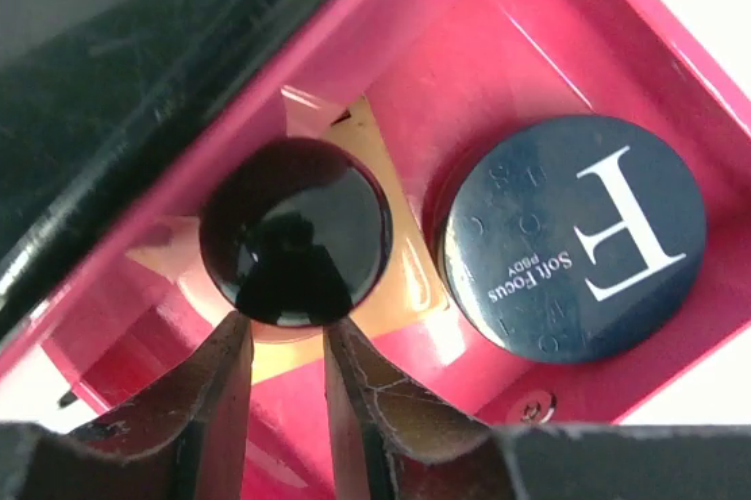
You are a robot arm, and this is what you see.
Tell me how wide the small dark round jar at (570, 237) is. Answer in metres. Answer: 0.063 metres.
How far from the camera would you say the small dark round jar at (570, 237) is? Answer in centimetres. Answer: 14.3 centimetres.
